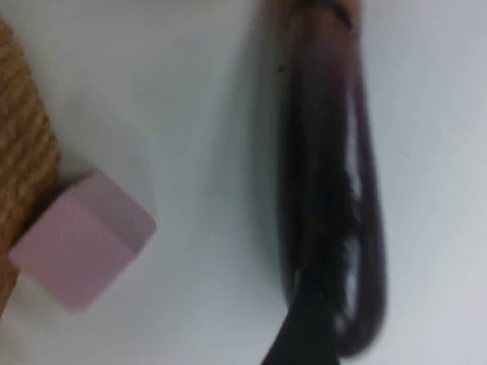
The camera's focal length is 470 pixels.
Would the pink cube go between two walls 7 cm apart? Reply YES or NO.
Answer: YES
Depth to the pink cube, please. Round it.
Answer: ~17 cm
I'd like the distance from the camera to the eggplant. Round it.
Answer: ~17 cm
